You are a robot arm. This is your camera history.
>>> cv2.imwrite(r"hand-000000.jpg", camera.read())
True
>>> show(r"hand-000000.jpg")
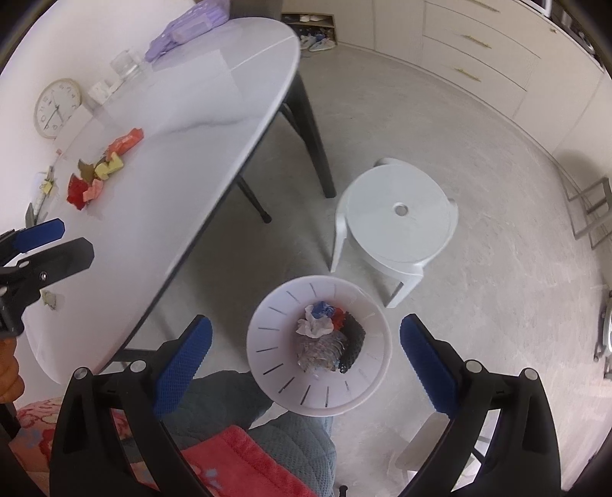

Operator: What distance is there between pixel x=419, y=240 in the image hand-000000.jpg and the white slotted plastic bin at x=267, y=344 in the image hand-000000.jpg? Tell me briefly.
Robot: ~0.402 metres
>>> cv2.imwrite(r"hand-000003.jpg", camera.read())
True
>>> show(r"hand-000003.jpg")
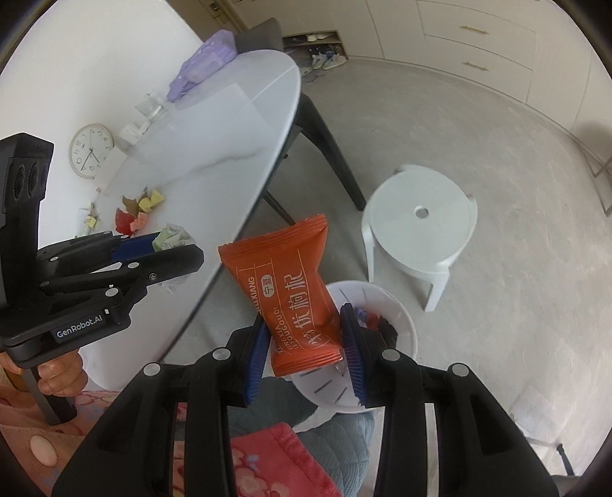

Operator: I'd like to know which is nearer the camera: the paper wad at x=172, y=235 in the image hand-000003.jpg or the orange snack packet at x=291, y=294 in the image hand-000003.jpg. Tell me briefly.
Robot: The orange snack packet.
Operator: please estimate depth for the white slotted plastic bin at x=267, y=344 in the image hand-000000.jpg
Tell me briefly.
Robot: 0.460 metres.
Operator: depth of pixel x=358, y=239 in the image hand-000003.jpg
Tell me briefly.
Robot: 1.036 metres from the camera.
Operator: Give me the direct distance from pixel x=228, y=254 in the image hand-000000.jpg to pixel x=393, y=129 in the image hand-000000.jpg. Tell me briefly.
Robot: Around 1.098 metres.
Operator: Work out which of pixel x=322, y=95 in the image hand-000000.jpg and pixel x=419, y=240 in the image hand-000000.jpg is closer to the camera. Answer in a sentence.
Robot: Pixel x=419, y=240 in the image hand-000000.jpg is closer.
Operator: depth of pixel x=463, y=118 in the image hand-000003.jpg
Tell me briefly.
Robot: Roughly 1.012 metres.
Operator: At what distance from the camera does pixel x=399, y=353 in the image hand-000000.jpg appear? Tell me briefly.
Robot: Close to 0.804 metres.
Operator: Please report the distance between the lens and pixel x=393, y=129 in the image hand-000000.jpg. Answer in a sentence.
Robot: That's 1.116 metres.
